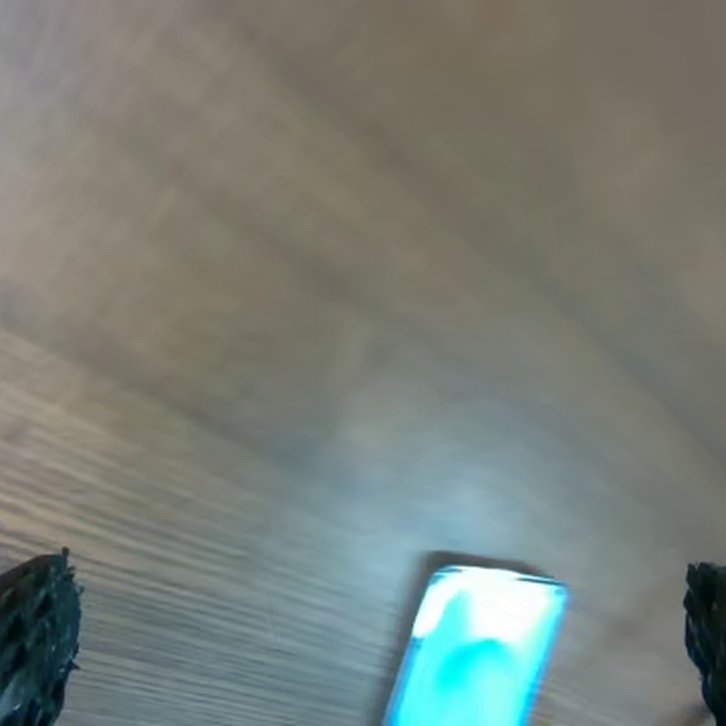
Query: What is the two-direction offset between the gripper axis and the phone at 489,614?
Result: Go 3.6cm to the right and 12.1cm down.
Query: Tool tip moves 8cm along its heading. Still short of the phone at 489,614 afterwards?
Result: yes
